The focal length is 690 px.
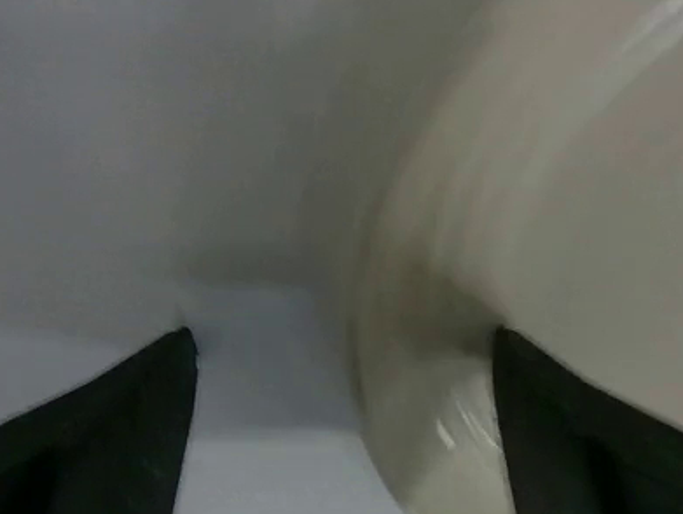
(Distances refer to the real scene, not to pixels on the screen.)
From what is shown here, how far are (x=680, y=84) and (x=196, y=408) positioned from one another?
0.117 metres

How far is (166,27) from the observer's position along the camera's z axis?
0.112 meters

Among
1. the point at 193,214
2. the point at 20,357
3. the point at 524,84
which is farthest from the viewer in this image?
the point at 20,357

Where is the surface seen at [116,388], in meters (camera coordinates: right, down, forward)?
(-0.034, 0.020, 0.106)

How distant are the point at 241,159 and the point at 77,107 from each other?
0.096ft

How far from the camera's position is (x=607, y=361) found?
13.8 centimetres

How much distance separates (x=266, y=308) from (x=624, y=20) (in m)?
0.084

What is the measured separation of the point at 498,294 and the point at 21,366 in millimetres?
103

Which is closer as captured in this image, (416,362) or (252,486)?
(416,362)

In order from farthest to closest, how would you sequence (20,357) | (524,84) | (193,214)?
(20,357)
(193,214)
(524,84)

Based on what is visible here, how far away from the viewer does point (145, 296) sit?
0.140 meters

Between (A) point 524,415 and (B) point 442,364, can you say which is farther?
(B) point 442,364

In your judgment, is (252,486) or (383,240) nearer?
(383,240)

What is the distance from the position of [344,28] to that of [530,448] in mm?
74

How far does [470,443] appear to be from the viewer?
0.151m

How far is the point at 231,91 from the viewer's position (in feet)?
0.385

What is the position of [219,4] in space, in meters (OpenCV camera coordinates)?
(-0.019, -0.040, 0.110)

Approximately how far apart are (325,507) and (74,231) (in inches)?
3.59

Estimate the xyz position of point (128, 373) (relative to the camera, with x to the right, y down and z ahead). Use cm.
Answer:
(-3.5, 1.9, 11.4)

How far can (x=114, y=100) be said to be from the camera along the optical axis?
0.391ft

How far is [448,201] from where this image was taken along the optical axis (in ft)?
0.390

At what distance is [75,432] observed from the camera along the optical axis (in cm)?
8.9

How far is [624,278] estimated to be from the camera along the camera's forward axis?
12.8cm
